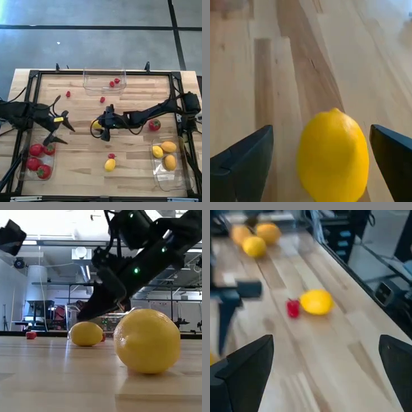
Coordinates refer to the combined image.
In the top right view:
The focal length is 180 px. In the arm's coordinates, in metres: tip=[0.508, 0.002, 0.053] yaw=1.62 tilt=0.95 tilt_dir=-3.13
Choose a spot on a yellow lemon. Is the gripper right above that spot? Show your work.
Yellow lemon: pixel (333, 154)
Where the gripper would land: (322, 139)
Gap right in the image ≈ 0.007 m
Gap up in the image ≈ -0.009 m
Image right, in the arm's axes = (cos(yaw), sin(yaw)) = (cos(1.62), sin(1.62)) = (-0.049, 0.999)
Image up, in the arm's axes = (-sin(yaw), cos(yaw)) = (-0.999, -0.049)
Move = gap right × image right + gap up × image up = 0.007 × (-0.049, 0.999) + (-0.009) × (-0.999, -0.049) = (0.009, 0.007) m
Goal = tip + move = (0.508, 0.002) + (0.009, 0.007) = (0.517, 0.009) m
Distance to move = √(0.009² + 0.007²) = 0.011 m
Lined up (within 0.02 m)? 0.011 < 0.02, so yes
